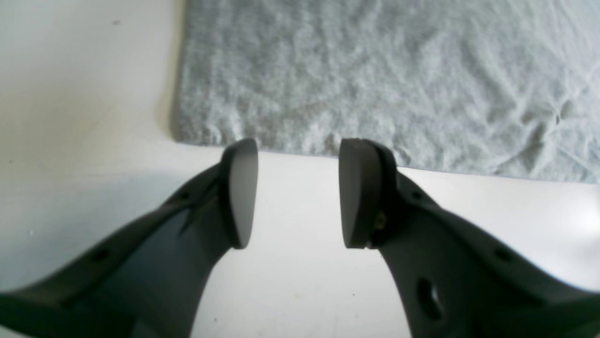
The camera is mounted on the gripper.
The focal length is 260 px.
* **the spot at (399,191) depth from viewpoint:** 3.0 inches
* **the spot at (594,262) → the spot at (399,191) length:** 7.8 inches
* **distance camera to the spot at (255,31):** 4.9 inches
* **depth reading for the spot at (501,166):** 6.0 inches
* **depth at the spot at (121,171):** 4.1 inches
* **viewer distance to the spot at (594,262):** 6.6 inches
